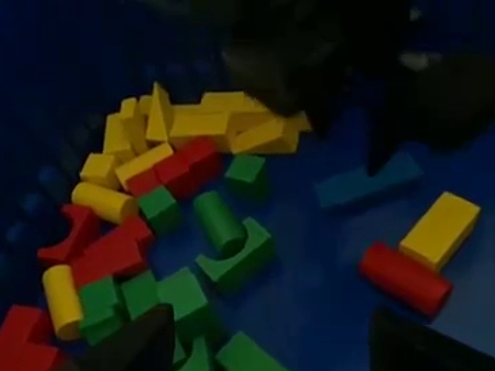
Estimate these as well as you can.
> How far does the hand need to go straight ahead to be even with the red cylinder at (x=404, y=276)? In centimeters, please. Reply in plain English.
The fingertips would come level with the red cylinder at (x=404, y=276) after a forward move of 19.7 cm.
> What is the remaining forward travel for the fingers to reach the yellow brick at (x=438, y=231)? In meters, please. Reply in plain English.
For the fingertips to be even with the yellow brick at (x=438, y=231), the arm must advance 0.217 m.
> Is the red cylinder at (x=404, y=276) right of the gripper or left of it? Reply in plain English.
To grasp the red cylinder at (x=404, y=276), the jaws have to slide right.
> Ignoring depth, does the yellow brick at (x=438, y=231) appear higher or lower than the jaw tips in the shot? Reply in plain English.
The yellow brick at (x=438, y=231) is higher in the shot.
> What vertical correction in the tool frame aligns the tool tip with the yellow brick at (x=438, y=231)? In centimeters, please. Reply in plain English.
The up/down offset of the yellow brick at (x=438, y=231) from the tool axis, in the tool frame, is 4.6 cm down.
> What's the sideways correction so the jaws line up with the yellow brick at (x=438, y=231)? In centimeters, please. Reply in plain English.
The side offset from the fingertips to the yellow brick at (x=438, y=231) works out to 14.1 cm to the right.
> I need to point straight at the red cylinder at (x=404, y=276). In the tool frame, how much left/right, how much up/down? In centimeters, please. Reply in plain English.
The alignment correction needed for the red cylinder at (x=404, y=276) in the gripper's own frame is 11.2 cm to the right and 7.4 cm down.
